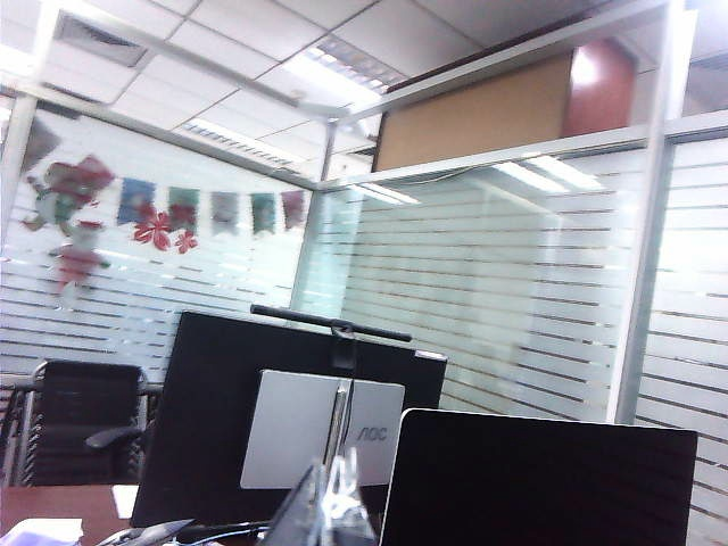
Which is at less depth: the spot at [308, 270] or the spot at [102, 178]? Answer in a sentence.

Comparing how far the spot at [308, 270] and the spot at [102, 178] are from the camera, the nearer is the spot at [102, 178].

Which is at less depth: the spot at [689, 24] or the spot at [132, 190]? Answer in a sentence.

Comparing how far the spot at [689, 24] and the spot at [132, 190] are from the camera, the nearer is the spot at [689, 24].

Which is at less depth: the spot at [549, 358] or the spot at [278, 247]? Answer in a sentence.

Comparing how far the spot at [549, 358] and the spot at [278, 247] are from the camera, the nearer is the spot at [549, 358].

Quick one: depth of the spot at [686, 38]? I need it in feet. Answer in a sentence.

The z-distance from the camera to the spot at [686, 38] is 4.7 ft.

How far is the spot at [686, 38] to the spot at [308, 270]? I need it in feet. Answer in a sentence.

In the real scene, the spot at [686, 38] and the spot at [308, 270] are separated by 6.6 ft, point to point.

